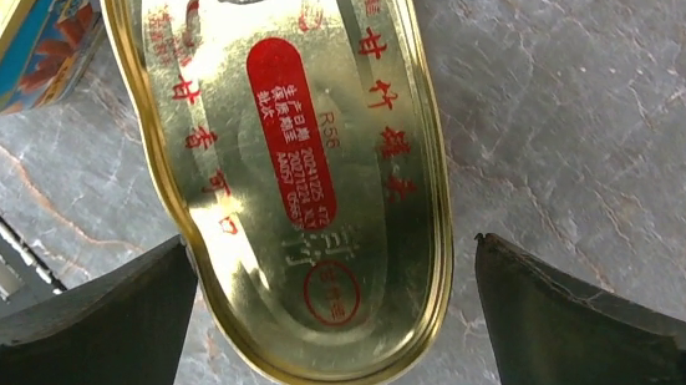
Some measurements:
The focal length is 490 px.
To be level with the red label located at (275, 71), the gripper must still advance 0.015 m.
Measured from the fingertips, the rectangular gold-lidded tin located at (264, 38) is 0.066 m away.
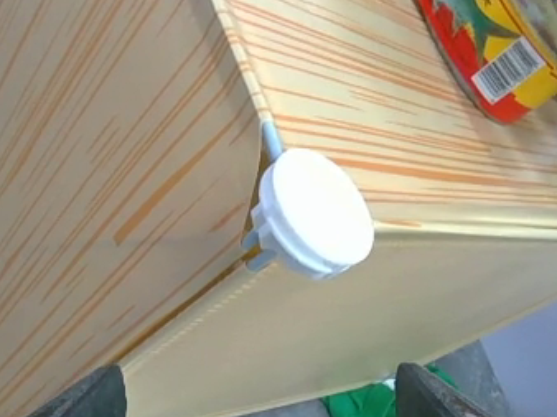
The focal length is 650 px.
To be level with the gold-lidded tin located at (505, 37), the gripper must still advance 0.213 m.
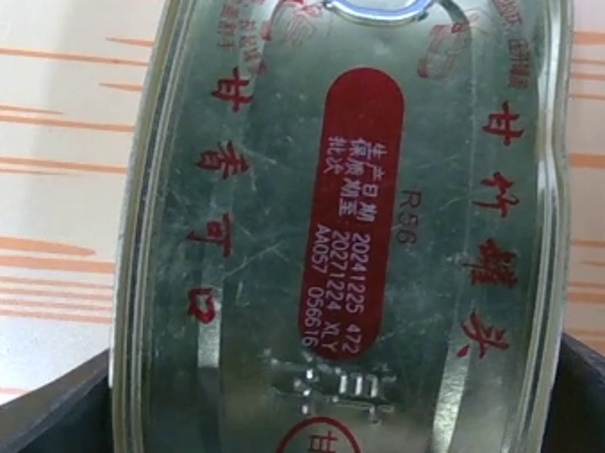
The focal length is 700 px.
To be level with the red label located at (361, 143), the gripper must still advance 0.006 m.
